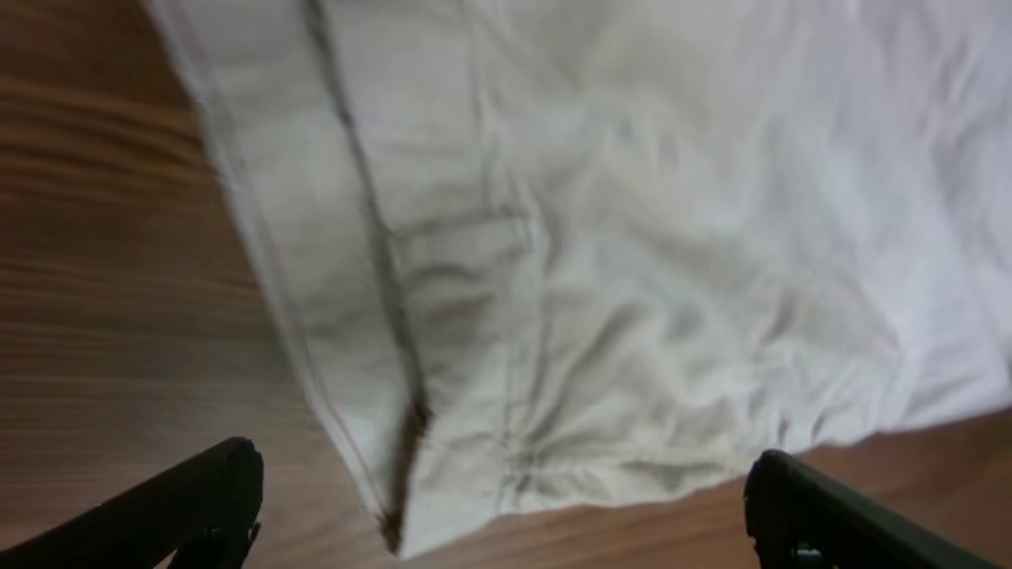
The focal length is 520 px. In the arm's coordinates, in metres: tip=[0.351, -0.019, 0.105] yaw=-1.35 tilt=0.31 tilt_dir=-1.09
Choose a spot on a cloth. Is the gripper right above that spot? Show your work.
Cloth: pixel (661, 198)
Where the gripper would land: (415, 265)
Gap right in the picture ≈ 0.107 m
Gap up in the picture ≈ 0.021 m
Picture right, in the arm's axes = (cos(yaw), sin(yaw)) = (cos(-1.35), sin(-1.35)) = (0.219, -0.976)
Picture up, in the arm's axes = (-sin(yaw), cos(yaw)) = (0.976, 0.219)
Move = gap right × picture right + gap up × picture up = 0.107 × (0.219, -0.976) + 0.021 × (0.976, 0.219) = (0.044, -0.100) m
Goal = tip + move = (0.351, -0.019) + (0.044, -0.100) = (0.395, -0.119) m
Distance to move = √(0.044² + (-0.100)²) = 0.109 m
Lined up (within 0.02 m)? 0.109 ≥ 0.02, so no
